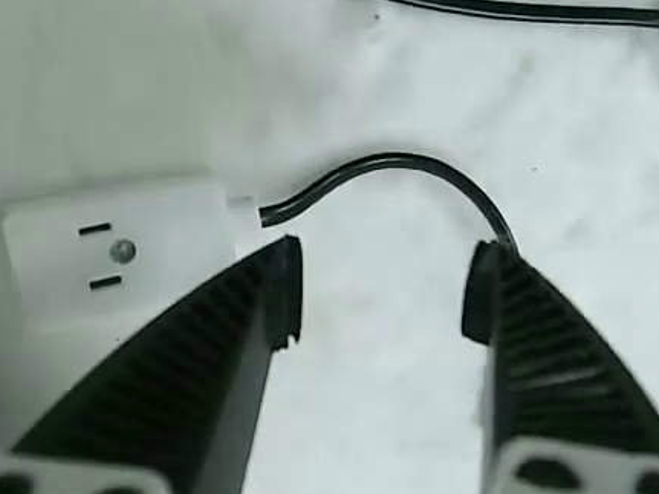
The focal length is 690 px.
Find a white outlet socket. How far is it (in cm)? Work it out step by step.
Pixel: (123, 250)
Edges: (14, 269), (239, 233)
Apparent span = √((239 - 14)² + (269 - 233)²) = 228 px
Actual span ≈ 5.4 cm
Distance = focal length · actual span / apparent span = 690 · 5.4 / 228 = 16.3 cm
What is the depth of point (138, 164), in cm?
17.5
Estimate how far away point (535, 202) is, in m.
0.192
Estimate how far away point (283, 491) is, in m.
0.178
